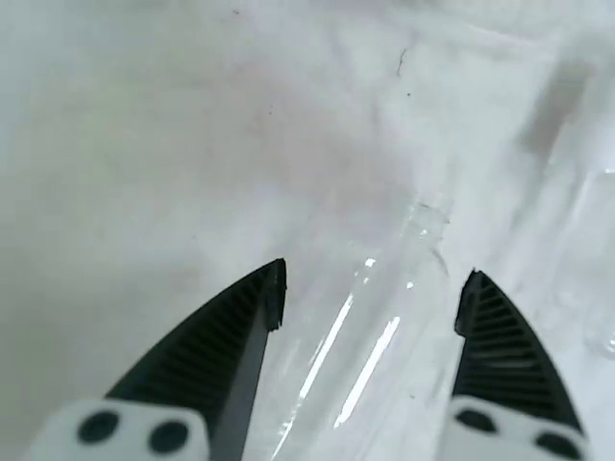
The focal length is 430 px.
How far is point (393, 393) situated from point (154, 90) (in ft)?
0.47

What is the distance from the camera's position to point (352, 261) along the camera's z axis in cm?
16.4

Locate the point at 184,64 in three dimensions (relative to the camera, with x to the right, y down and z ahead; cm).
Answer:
(-4.6, -5.9, 15.4)

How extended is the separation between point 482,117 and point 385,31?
46mm

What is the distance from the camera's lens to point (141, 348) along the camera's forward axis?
16.9 centimetres

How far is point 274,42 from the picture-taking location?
0.500ft

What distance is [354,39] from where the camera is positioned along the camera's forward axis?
15.2 cm

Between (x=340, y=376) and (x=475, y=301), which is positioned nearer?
(x=475, y=301)

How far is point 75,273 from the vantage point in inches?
6.44

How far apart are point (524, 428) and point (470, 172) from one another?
4.11 inches

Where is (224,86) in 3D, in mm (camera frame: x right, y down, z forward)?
(-33, -51, 155)

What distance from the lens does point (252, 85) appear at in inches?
6.09

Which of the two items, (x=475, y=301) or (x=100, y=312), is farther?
(x=100, y=312)

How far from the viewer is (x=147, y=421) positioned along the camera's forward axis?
7.3cm

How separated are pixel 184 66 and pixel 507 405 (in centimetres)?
14.2

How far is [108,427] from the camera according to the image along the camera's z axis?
0.07 metres

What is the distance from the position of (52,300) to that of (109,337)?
0.99 inches

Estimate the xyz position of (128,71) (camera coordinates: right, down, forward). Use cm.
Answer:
(-6.7, -5.6, 15.4)

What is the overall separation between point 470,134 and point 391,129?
29 millimetres

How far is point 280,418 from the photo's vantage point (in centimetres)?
17.2
